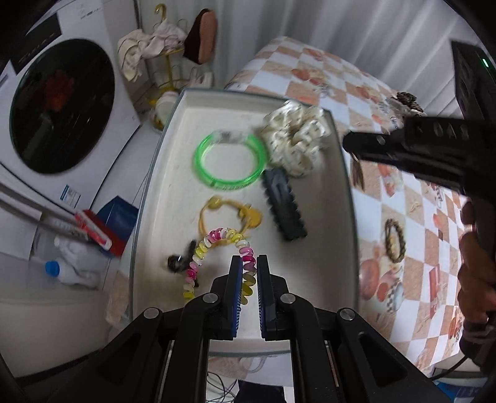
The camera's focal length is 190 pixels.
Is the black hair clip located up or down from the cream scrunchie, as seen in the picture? down
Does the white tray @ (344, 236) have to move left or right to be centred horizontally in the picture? left
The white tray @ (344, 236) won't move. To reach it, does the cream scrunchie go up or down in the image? down
